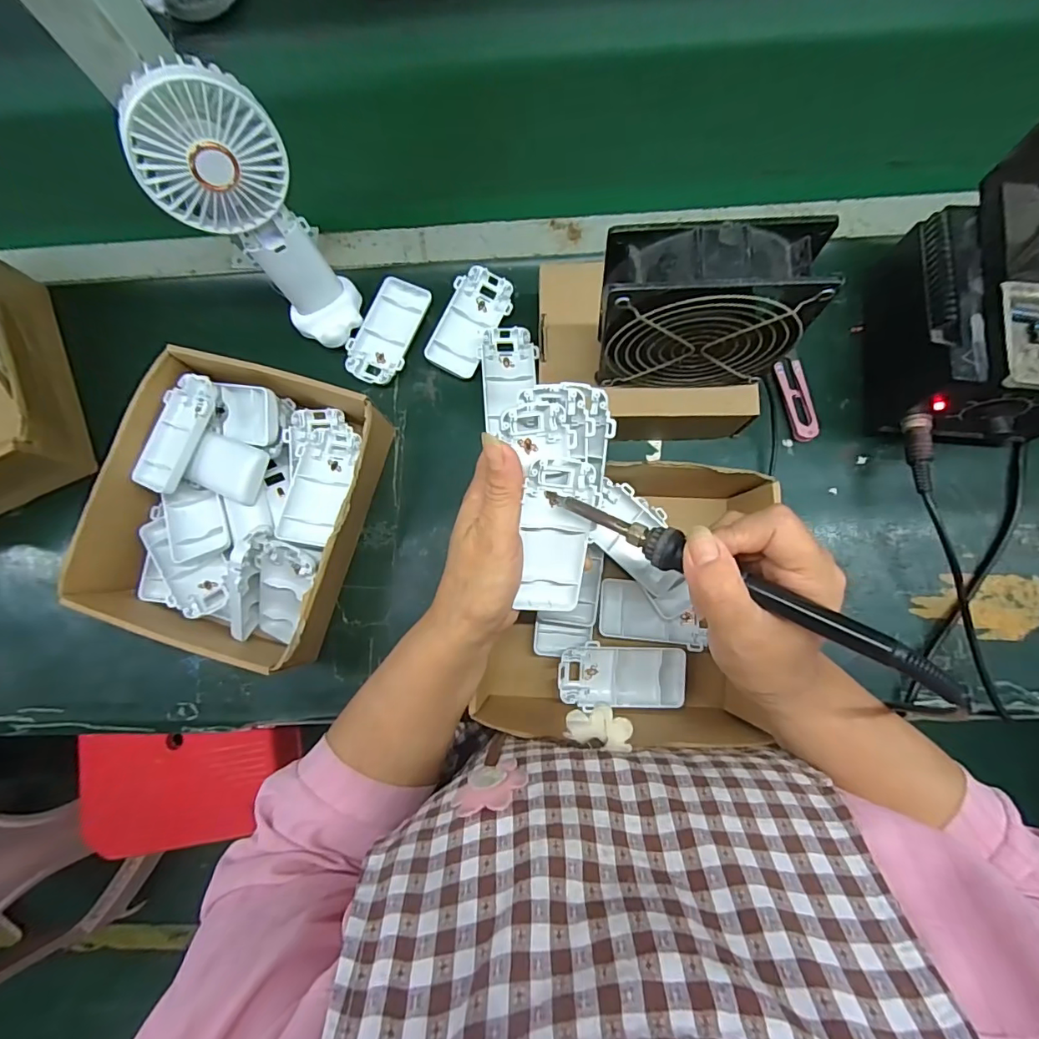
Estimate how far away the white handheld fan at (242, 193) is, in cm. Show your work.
Edges: (126, 84), (361, 320)
Actual span: about 24.2 cm
Span in pixels = sqrt((361 - 126)^2 + (320 - 84)^2) = 333 px
Focal length: about 500 px
Depth = focal length * actual span / span in pixels = 500 * 24.2 / 333 = 36.3 cm
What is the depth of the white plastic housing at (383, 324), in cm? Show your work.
Edges: (406, 282), (363, 382)
Actual span: about 9.6 cm
Span in pixels = sqrt((406 - 363)^2 + (382 - 282)^2) = 109 px
Depth = focal length * actual span / span in pixels = 500 * 9.6 / 109 = 44.0 cm
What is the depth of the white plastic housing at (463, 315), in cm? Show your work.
Edges: (495, 273), (443, 370)
Actual span: about 9.6 cm
Span in pixels = sqrt((495 - 443)^2 + (370 - 273)^2) = 110 px
Depth = focal length * actual span / span in pixels = 500 * 9.6 / 110 = 43.6 cm
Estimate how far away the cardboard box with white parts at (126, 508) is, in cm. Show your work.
Edges: (272, 368), (177, 648)
Actual span: about 23.6 cm
Span in pixels = sqrt((272 - 177)^2 + (648 - 368)^2) = 296 px
Depth = focal length * actual span / span in pixels = 500 * 23.6 / 296 = 39.9 cm
